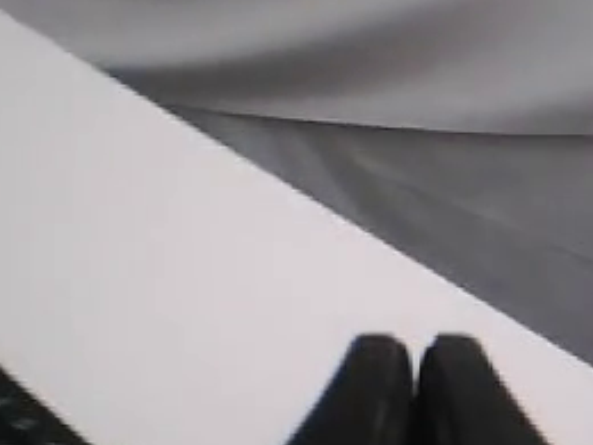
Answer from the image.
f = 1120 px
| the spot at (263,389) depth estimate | 63.7 cm. |
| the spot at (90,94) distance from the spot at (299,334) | 33.8 cm. |
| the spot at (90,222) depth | 74.8 cm. |
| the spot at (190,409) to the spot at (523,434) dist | 52.4 cm. |
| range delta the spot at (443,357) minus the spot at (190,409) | -49.6 cm. |
